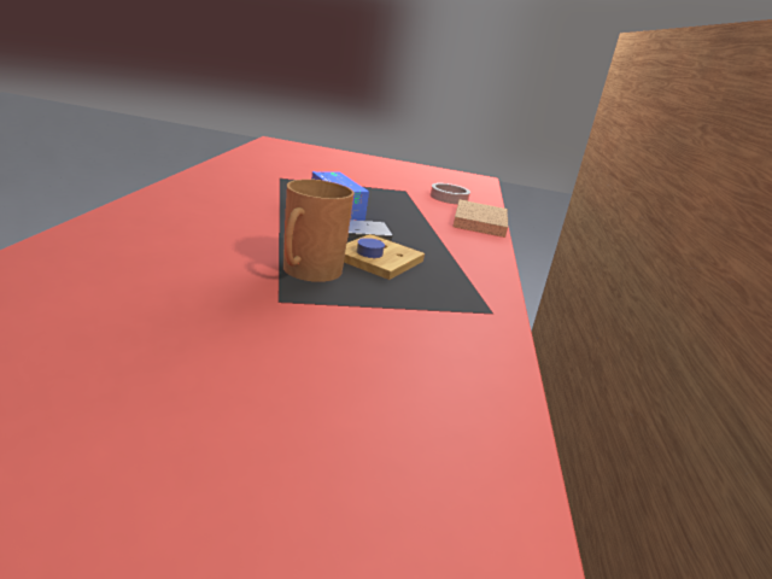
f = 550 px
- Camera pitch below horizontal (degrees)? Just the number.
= 25
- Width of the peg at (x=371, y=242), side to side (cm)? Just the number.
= 4.3
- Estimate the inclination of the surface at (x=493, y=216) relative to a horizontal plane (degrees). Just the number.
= 0
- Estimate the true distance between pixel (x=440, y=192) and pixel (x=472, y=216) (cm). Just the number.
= 17.5
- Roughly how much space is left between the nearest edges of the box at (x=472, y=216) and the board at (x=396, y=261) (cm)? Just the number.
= 21.8
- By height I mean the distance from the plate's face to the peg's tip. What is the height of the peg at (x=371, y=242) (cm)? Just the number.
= 1.7
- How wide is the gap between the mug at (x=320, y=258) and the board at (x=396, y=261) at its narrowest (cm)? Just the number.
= 1.5
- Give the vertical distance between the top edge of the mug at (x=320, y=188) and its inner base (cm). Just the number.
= 12.0
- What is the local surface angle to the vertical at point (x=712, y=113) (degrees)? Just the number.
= 0
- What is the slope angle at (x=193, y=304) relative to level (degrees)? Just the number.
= 0
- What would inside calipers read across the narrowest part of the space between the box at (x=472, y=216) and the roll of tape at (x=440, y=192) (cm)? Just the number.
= 4.0
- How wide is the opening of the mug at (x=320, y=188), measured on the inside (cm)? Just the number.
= 8.7
